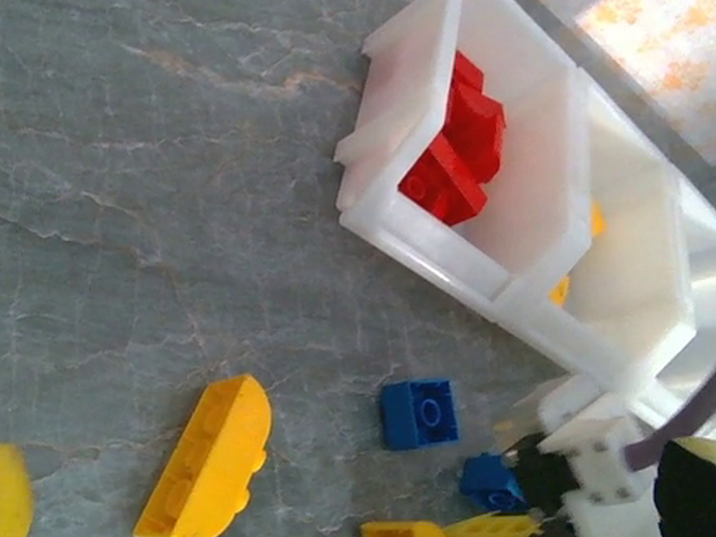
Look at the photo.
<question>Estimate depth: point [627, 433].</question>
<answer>8.5 in</answer>
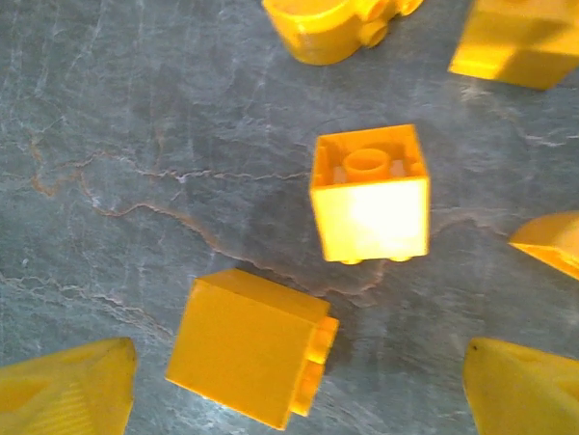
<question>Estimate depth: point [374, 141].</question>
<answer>4.8 in</answer>
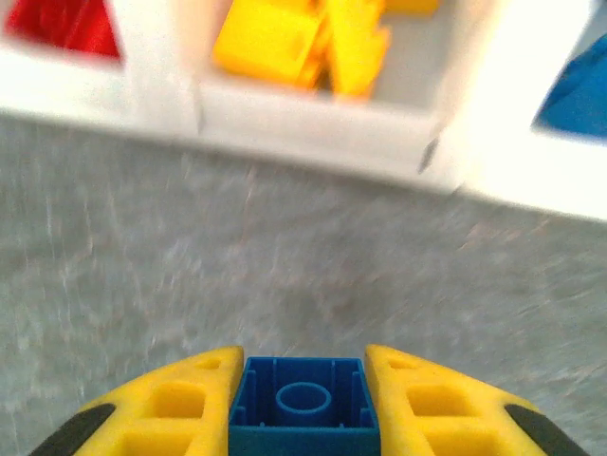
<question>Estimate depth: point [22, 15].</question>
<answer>6.9 in</answer>
